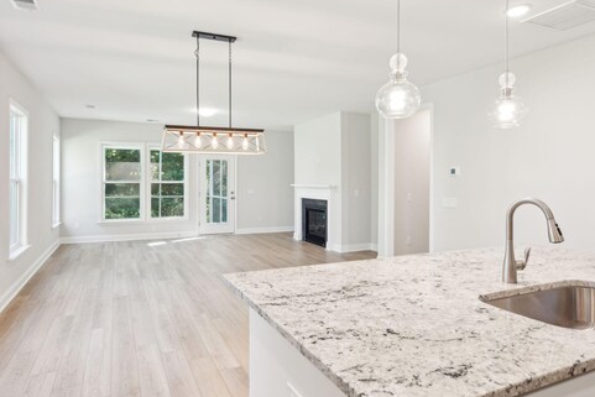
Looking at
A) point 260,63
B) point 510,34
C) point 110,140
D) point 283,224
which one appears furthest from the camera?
point 283,224

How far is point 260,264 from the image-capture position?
622 centimetres

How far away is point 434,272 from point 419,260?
0.28m

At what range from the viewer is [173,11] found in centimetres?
292

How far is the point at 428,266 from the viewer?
2.04 metres

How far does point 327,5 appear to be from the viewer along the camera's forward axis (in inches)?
114

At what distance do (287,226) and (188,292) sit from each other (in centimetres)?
562

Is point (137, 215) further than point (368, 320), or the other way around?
point (137, 215)

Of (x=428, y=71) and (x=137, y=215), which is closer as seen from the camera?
(x=428, y=71)

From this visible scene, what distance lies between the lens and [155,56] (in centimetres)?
392

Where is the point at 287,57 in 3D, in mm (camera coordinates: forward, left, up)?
(4068, 109, 1492)

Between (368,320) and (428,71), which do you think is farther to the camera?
(428,71)

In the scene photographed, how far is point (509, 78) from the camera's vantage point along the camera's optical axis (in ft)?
7.97

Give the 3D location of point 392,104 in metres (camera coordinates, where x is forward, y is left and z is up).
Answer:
(2.09, -0.50, 0.50)

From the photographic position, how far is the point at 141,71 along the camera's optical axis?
4456 millimetres

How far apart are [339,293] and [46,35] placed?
353 cm

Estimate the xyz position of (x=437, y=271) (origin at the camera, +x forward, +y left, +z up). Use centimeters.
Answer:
(193, -67, -35)

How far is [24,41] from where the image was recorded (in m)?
3.49

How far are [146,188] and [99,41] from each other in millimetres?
5434

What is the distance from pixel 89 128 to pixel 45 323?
5.67 m

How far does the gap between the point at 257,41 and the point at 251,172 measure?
20.0ft

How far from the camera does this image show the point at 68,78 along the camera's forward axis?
15.6 feet

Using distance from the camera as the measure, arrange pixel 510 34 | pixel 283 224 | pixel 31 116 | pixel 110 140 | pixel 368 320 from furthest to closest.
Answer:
pixel 283 224 > pixel 110 140 > pixel 31 116 > pixel 510 34 > pixel 368 320
